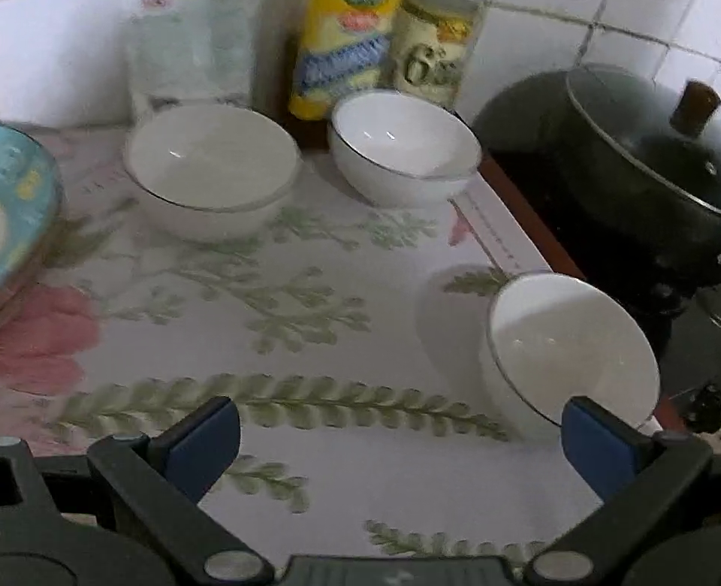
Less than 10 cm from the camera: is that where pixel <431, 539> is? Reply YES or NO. NO
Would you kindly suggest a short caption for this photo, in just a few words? White bowls on a floral kitchen surface
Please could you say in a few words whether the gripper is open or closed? The gripper is open
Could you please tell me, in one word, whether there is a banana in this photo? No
